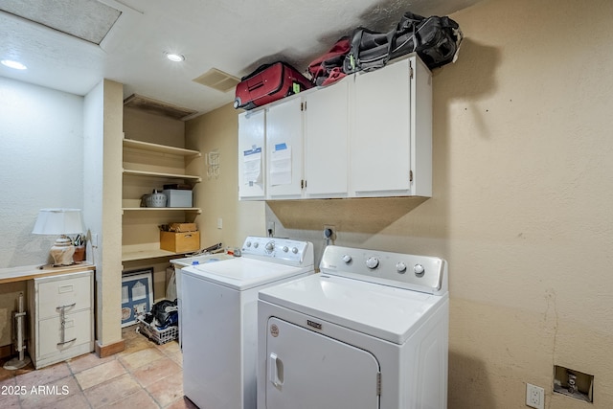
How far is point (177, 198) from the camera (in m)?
3.408
